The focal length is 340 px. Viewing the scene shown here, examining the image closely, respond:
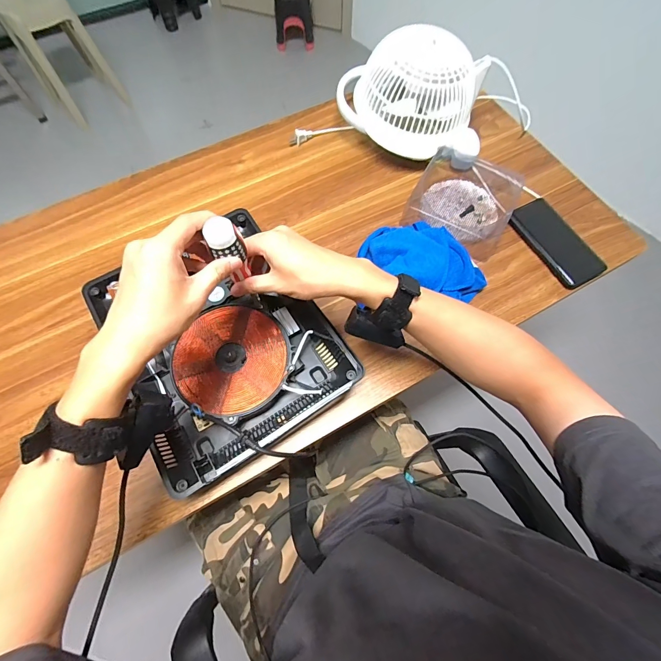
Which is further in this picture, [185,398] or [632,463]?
[185,398]

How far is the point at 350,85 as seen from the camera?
2.201ft

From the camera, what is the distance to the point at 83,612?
67.7 cm

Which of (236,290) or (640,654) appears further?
(236,290)

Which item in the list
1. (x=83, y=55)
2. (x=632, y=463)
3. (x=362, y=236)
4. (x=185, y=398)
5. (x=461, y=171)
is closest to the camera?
(x=632, y=463)

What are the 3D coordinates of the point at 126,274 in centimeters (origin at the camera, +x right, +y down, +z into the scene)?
(-17.1, -4.7, 28.7)

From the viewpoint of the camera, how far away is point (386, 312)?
1.191ft

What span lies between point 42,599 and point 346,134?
30.81 inches

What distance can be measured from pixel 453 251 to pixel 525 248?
164 millimetres

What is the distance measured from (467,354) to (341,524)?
37.6 cm

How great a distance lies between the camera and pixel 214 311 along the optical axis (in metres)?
0.49

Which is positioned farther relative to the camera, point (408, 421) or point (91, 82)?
point (91, 82)

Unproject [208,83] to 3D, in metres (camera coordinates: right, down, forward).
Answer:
(-0.652, -1.324, 1.840)

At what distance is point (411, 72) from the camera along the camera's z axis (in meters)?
0.58

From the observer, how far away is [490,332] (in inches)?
14.13

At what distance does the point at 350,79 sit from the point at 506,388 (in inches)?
25.55

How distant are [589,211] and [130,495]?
89.7 centimetres

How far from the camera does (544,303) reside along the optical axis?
566mm

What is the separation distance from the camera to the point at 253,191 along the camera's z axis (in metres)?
0.65

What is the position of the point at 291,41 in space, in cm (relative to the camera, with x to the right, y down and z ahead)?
(-24.4, -180.4, 214.9)

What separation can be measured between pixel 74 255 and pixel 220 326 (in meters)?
0.34

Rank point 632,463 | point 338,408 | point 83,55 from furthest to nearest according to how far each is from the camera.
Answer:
1. point 83,55
2. point 338,408
3. point 632,463

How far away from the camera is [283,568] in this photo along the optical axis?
0.54m
